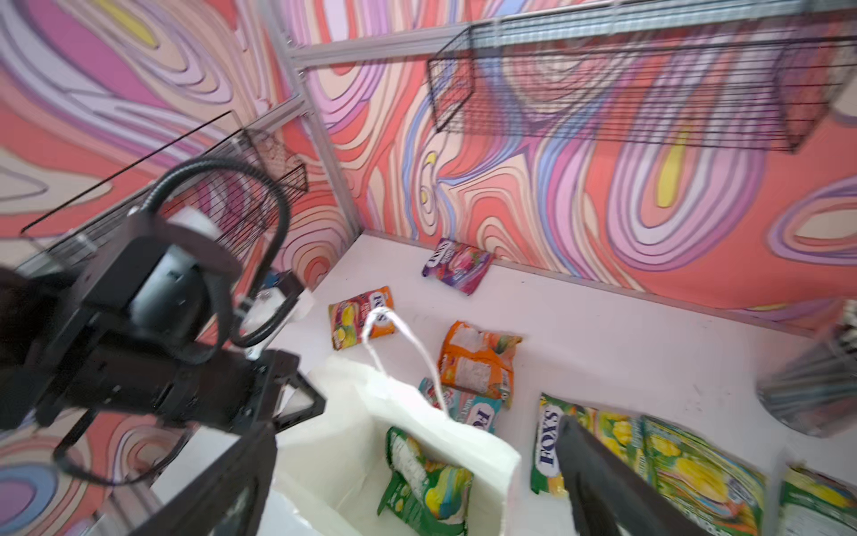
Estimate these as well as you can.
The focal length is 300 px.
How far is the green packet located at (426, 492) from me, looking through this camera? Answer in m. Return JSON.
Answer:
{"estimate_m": 0.387}
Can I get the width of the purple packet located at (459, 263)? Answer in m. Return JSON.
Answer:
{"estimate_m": 0.140}
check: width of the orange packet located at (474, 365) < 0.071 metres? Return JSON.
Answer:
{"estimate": false}
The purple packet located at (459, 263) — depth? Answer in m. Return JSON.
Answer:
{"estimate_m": 0.730}
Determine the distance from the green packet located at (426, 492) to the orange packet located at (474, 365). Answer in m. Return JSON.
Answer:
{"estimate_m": 0.205}
